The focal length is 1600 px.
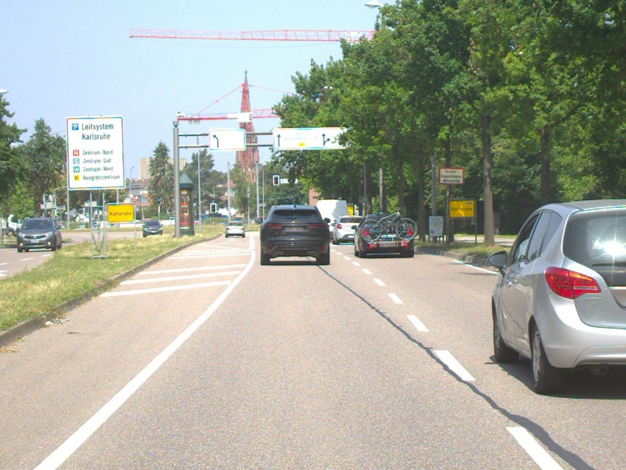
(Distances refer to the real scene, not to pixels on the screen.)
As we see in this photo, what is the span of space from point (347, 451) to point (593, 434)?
1940mm

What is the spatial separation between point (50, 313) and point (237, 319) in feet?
8.93

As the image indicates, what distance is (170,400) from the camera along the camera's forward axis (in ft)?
41.7

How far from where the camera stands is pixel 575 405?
1237 cm

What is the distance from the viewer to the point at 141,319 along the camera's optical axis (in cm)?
2172

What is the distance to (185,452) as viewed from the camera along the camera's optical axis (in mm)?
9900

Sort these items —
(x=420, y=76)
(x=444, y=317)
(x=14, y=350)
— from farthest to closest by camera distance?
1. (x=420, y=76)
2. (x=444, y=317)
3. (x=14, y=350)

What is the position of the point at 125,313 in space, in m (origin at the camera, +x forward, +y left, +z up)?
(22.67, 2.65, -1.11)

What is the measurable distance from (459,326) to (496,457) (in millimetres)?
10625

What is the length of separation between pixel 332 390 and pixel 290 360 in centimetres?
265

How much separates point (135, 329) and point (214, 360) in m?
4.17

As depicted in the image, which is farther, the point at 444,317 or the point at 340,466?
the point at 444,317

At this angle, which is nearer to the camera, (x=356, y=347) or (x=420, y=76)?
(x=356, y=347)

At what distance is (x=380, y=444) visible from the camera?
33.6 feet

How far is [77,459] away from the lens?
9694 millimetres

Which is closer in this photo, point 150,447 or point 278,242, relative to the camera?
point 150,447

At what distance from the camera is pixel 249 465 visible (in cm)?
970

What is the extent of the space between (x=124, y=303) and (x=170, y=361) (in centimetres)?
933

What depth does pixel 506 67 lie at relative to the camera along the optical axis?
43639 mm

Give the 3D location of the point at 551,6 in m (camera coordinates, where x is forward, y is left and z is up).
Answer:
(32.62, -4.87, 4.62)

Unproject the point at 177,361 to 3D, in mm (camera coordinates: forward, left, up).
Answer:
(15830, 1339, -1241)

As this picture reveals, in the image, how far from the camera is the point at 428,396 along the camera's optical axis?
42.5 ft

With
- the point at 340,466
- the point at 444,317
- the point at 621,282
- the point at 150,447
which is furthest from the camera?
the point at 444,317
